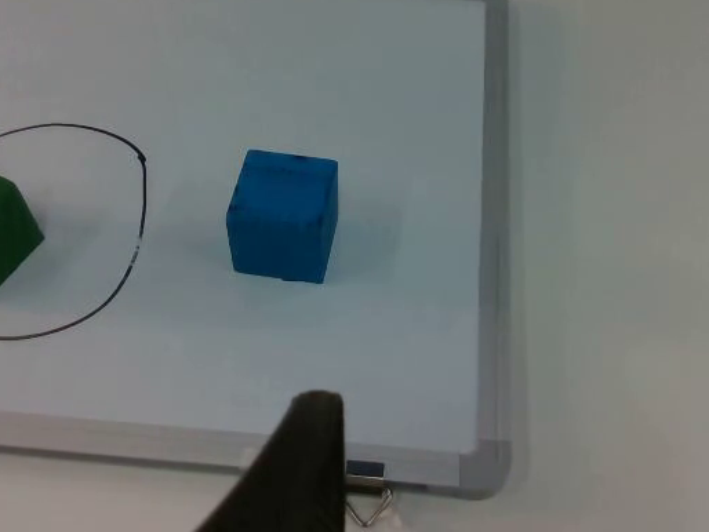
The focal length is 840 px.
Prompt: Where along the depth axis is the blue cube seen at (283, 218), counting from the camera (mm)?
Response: 417mm

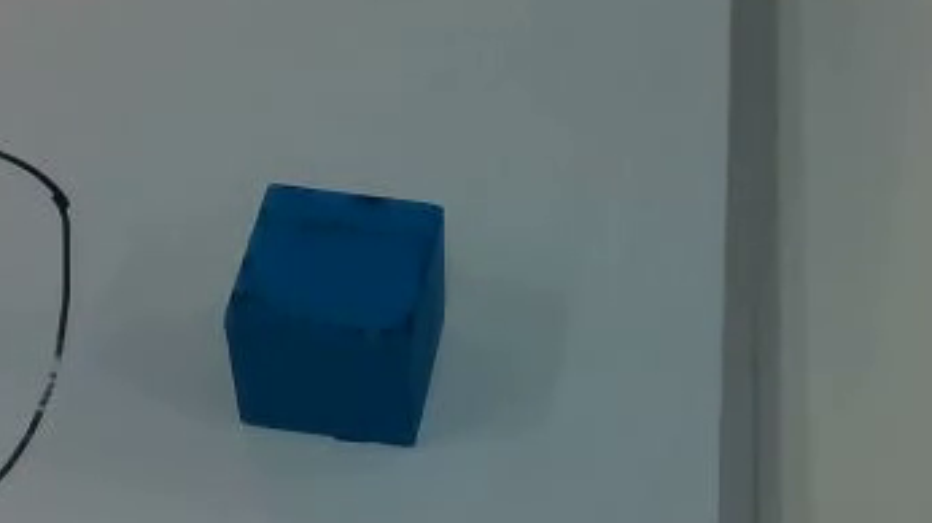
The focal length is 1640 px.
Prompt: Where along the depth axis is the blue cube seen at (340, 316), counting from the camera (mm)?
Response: 417mm

